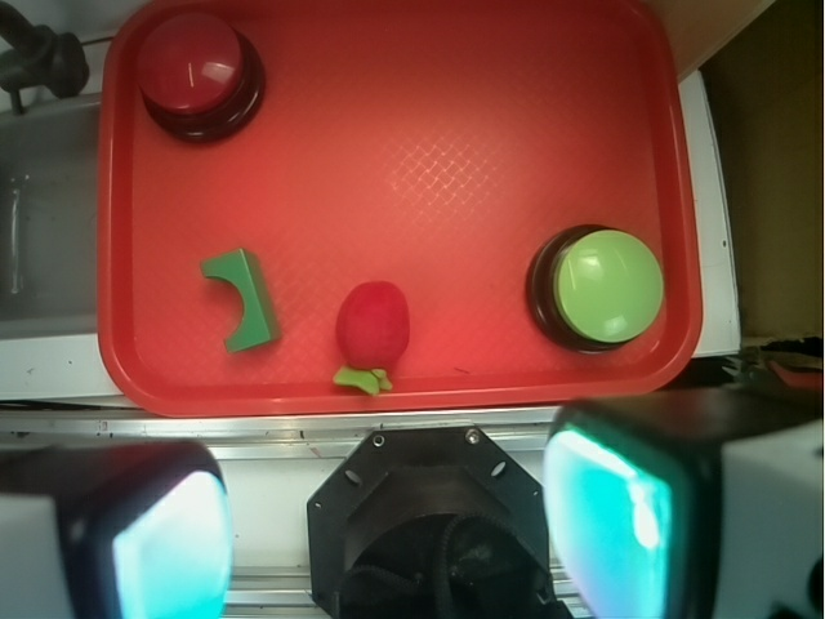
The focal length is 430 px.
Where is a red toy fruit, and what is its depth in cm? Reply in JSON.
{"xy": [371, 323], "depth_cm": 24.7}
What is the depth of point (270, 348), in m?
0.284
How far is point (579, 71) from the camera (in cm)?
29.8
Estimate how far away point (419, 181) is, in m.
0.291
